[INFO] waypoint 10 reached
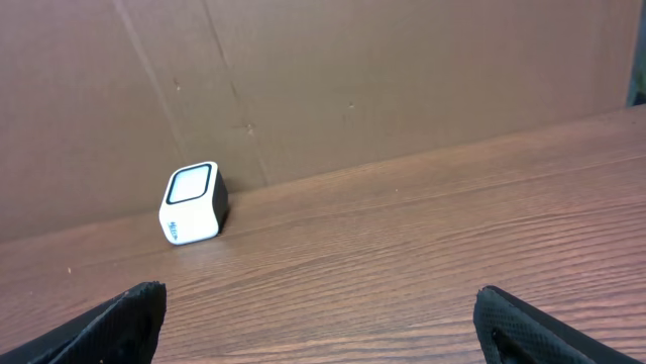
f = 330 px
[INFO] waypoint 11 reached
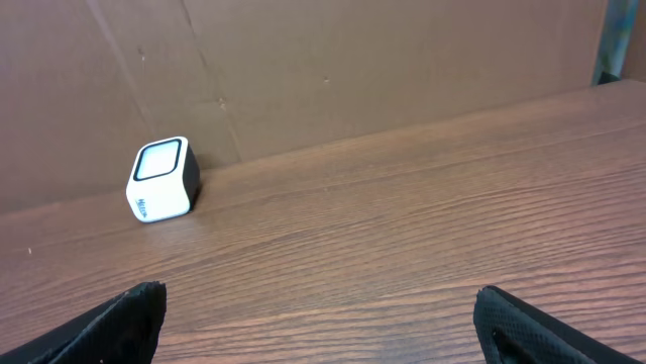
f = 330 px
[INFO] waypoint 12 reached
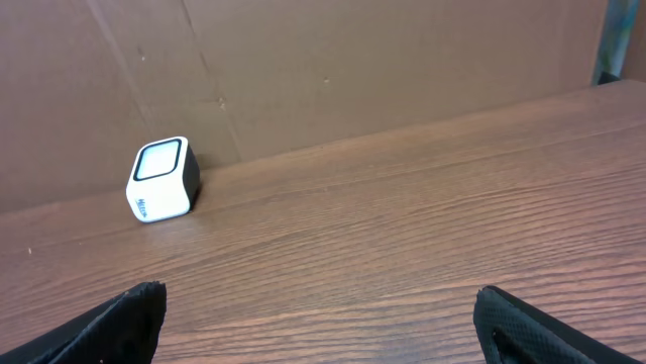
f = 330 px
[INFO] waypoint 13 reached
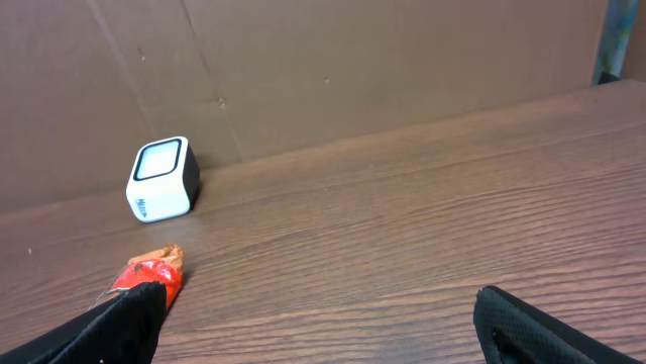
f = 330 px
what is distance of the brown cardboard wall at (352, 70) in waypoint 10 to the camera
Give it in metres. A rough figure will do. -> 0.57
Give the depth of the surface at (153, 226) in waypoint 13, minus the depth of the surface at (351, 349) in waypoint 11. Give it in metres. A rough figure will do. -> 0.24
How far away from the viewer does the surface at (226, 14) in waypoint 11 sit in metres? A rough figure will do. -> 0.53
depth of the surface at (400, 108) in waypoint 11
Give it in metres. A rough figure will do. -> 0.61
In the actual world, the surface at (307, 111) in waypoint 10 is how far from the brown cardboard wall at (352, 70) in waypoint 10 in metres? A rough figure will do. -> 0.11
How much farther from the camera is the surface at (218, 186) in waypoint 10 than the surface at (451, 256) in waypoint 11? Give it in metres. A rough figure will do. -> 0.24
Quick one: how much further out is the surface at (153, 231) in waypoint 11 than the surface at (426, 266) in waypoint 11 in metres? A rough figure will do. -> 0.17
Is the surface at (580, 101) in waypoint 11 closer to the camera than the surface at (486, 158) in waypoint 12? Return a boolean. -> False
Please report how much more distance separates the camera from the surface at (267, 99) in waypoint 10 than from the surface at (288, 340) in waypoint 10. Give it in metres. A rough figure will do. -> 0.28
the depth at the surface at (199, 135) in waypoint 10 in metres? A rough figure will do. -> 0.63
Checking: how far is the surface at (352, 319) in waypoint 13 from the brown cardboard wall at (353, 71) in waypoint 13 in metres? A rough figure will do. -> 0.43
